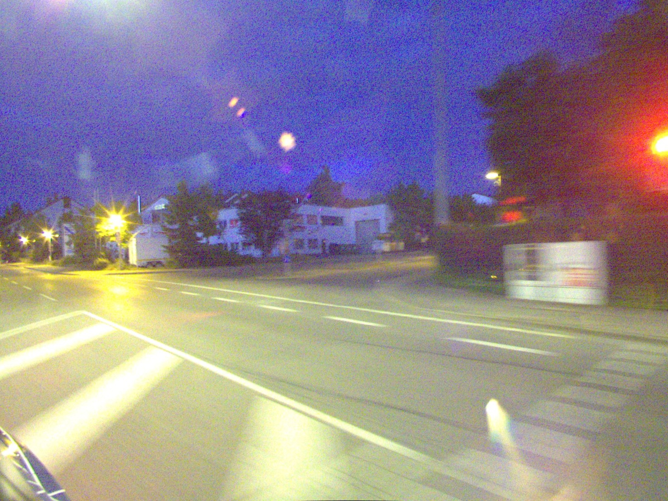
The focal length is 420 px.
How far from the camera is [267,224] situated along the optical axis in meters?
37.4

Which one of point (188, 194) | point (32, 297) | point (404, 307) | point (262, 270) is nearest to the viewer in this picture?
point (404, 307)

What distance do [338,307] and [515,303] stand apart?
181 inches

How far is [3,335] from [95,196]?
116ft

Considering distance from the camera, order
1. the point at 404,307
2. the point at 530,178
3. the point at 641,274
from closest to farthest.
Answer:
the point at 641,274
the point at 404,307
the point at 530,178

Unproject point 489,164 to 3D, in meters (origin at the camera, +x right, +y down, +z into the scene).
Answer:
(7.56, -4.09, 19.95)

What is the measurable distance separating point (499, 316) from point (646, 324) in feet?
8.45

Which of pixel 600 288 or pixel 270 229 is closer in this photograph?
pixel 600 288

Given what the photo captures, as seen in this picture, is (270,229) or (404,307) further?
(270,229)

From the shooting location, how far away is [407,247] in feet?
184

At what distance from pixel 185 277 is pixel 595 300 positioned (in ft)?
77.0

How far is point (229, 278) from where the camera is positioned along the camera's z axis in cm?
2477

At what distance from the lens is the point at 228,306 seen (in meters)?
12.1

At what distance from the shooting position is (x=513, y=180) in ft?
66.4

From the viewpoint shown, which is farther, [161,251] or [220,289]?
[161,251]

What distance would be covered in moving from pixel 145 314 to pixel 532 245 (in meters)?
10.1

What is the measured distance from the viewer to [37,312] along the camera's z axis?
474 inches

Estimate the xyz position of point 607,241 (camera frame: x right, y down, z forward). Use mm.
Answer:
(6344, -204, 9362)

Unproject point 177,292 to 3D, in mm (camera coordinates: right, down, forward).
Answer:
(-6303, 1649, 17175)

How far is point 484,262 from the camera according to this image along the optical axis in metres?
12.7

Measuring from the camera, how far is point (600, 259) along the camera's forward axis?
9.38 m

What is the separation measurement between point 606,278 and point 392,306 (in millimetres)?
5226

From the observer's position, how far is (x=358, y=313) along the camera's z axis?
1032 cm
